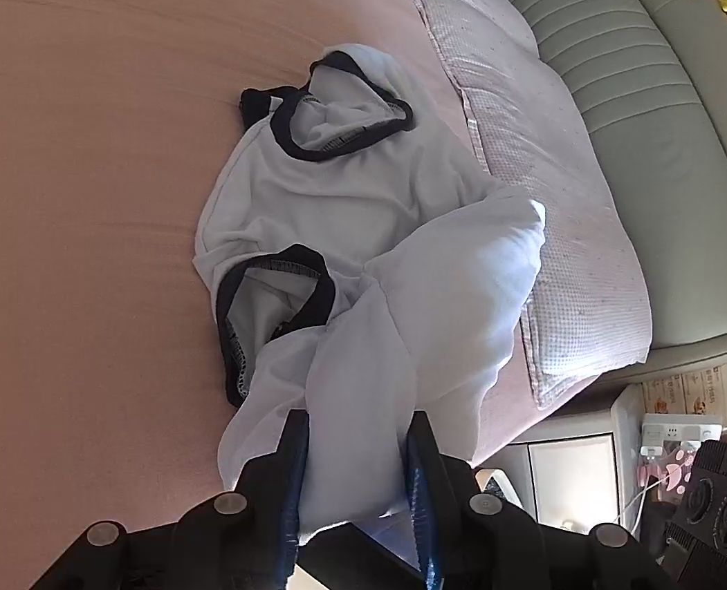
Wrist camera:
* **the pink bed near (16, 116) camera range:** 15.4 cm.
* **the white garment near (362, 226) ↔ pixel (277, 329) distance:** 8.7 cm.
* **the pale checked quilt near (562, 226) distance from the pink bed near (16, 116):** 56.4 cm.
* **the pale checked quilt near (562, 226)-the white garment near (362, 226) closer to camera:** The white garment.
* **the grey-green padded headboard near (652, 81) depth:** 65.7 cm.
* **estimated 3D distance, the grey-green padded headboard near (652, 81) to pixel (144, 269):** 95.5 cm.
